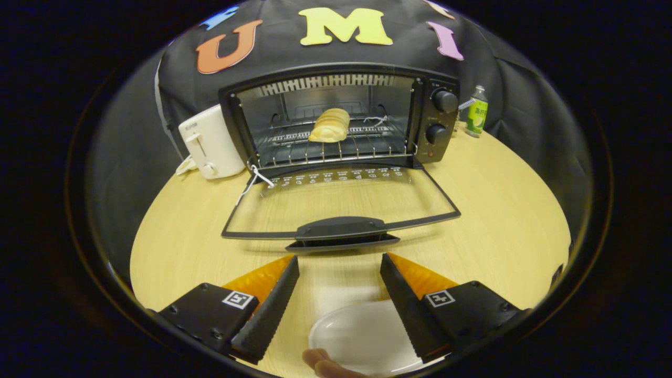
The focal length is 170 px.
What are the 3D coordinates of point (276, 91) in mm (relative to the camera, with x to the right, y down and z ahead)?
(-99, -189, 208)

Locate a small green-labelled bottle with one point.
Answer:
(476, 112)

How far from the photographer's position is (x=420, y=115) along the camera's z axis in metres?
0.190

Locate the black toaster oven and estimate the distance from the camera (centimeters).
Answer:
[441, 123], 19.3 centimeters

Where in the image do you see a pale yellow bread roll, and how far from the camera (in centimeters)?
(329, 125), 20.0 centimeters

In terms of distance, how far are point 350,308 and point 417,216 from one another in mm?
143

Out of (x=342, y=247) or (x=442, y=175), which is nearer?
(x=342, y=247)

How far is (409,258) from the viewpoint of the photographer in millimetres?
157

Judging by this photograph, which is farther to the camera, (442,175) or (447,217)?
(442,175)

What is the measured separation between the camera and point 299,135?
0.925 ft

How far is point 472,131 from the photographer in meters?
0.355

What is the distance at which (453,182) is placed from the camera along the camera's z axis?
9.24 inches

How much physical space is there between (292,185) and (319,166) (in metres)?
0.054

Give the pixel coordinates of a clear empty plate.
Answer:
[362,333]

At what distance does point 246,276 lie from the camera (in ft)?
0.316

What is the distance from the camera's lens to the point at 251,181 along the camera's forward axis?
0.211 metres

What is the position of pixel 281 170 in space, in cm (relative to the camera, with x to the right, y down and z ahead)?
(-8.6, -4.2, 24.0)

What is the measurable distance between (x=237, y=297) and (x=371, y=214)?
0.563 feet

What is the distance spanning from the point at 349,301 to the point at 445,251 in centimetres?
11.9

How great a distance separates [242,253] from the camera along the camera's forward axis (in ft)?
0.562

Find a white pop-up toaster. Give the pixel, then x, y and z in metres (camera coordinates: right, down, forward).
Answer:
[207, 142], at (-0.222, -0.102, 0.210)

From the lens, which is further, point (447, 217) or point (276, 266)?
point (447, 217)
